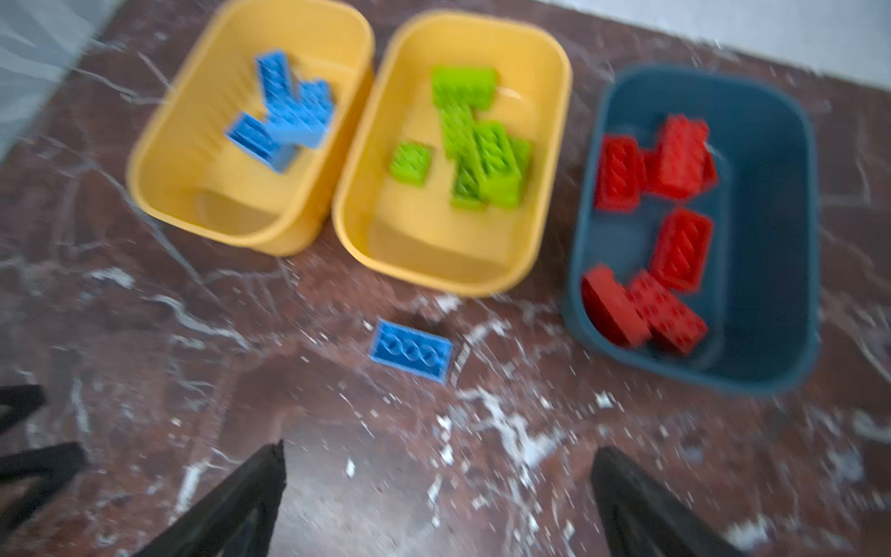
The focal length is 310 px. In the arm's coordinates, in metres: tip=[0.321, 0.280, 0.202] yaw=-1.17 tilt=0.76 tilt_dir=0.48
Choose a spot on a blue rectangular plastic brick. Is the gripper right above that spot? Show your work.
Blue rectangular plastic brick: at (406, 349)
Going straight down, the gripper lands at: (446, 407)
Gap right in the image ≈ -0.034 m
Gap up in the image ≈ 0.046 m
Image right, in the arm's axes = (cos(yaw), sin(yaw)) = (cos(-1.17), sin(-1.17)) = (0.390, -0.921)
Image up, in the arm's axes = (-sin(yaw), cos(yaw)) = (0.921, 0.390)
Move = gap right × image right + gap up × image up = -0.034 × (0.390, -0.921) + 0.046 × (0.921, 0.390) = (0.029, 0.049) m
New position = tip + move = (0.321, 0.280) + (0.029, 0.049) = (0.350, 0.329) m
Length of the move = √(0.029² + 0.049²) = 0.057 m
Lined up (within 0.02 m)? 0.057 ≥ 0.02, so no
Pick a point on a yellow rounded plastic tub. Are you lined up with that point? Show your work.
Yellow rounded plastic tub: at (447, 248)
Going straight down, the gripper lands at: (446, 407)
Gap right in the image ≈ 0.003 m
Gap up in the image ≈ 0.137 m
Image right, in the arm's axes = (cos(yaw), sin(yaw)) = (cos(-1.17), sin(-1.17)) = (0.390, -0.921)
Image up, in the arm's axes = (-sin(yaw), cos(yaw)) = (0.921, 0.390)
Move = gap right × image right + gap up × image up = 0.003 × (0.390, -0.921) + 0.137 × (0.921, 0.390) = (0.127, 0.051) m
New position = tip + move = (0.321, 0.280) + (0.127, 0.051) = (0.448, 0.331) m
Length of the move = √(0.127² + 0.051²) = 0.137 m
Lined up (within 0.02 m)? 0.137 ≥ 0.02, so no
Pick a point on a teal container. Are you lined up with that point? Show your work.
Teal container: at (753, 300)
Going straight down, the gripper lands at: (446, 407)
Gap right in the image ≈ 0.254 m
Gap up in the image ≈ 0.079 m
Image right, in the arm's axes = (cos(yaw), sin(yaw)) = (cos(-1.17), sin(-1.17)) = (0.390, -0.921)
Image up, in the arm's axes = (-sin(yaw), cos(yaw)) = (0.921, 0.390)
Move = gap right × image right + gap up × image up = 0.254 × (0.390, -0.921) + 0.079 × (0.921, 0.390) = (0.172, -0.203) m
New position = tip + move = (0.321, 0.280) + (0.172, -0.203) = (0.493, 0.077) m
Length of the move = √(0.172² + (-0.203)²) = 0.266 m
Lined up (within 0.02 m)? 0.266 ≥ 0.02, so no
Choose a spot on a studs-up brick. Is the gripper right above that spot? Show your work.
Studs-up brick: at (679, 327)
Going straight down, the gripper lands at: (446, 407)
Gap right in the image ≈ 0.195 m
Gap up in the image ≈ 0.060 m
Image right, in the arm's axes = (cos(yaw), sin(yaw)) = (cos(-1.17), sin(-1.17)) = (0.390, -0.921)
Image up, in the arm's axes = (-sin(yaw), cos(yaw)) = (0.921, 0.390)
Move = gap right × image right + gap up × image up = 0.195 × (0.390, -0.921) + 0.060 × (0.921, 0.390) = (0.131, -0.156) m
New position = tip + move = (0.321, 0.280) + (0.131, -0.156) = (0.452, 0.124) m
Length of the move = √(0.131² + (-0.156)²) = 0.204 m
Lined up (within 0.02 m)? 0.204 ≥ 0.02, so no
